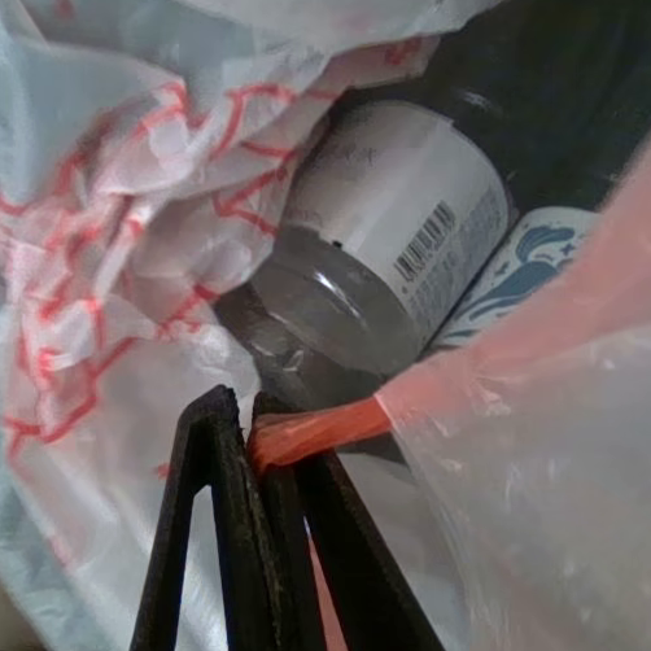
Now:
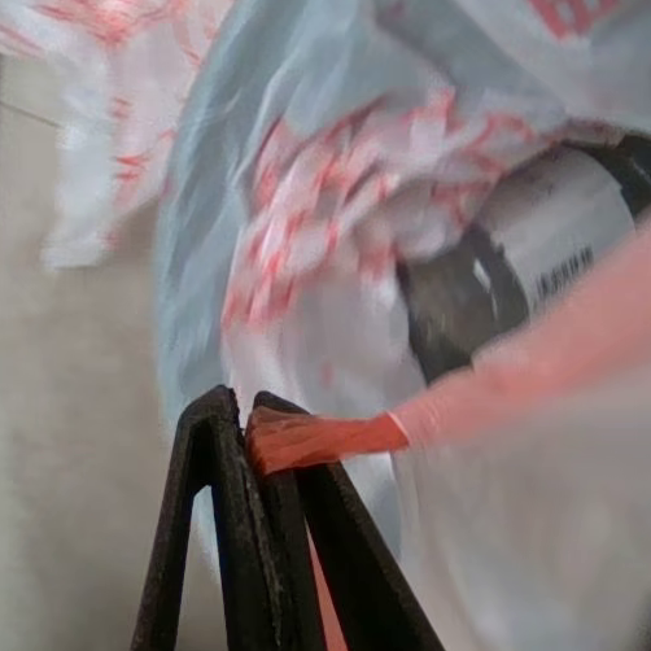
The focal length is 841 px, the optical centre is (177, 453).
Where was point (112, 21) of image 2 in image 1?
out of view
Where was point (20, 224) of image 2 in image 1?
out of view
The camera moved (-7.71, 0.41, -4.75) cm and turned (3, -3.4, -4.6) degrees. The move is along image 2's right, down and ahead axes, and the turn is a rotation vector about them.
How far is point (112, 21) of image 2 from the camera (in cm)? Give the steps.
In image 1: out of view, so can't triangulate
Estimated depth ≈ 51.0 cm
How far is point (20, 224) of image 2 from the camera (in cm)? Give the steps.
In image 1: out of view, so can't triangulate
Estimated depth ≈ 71.6 cm
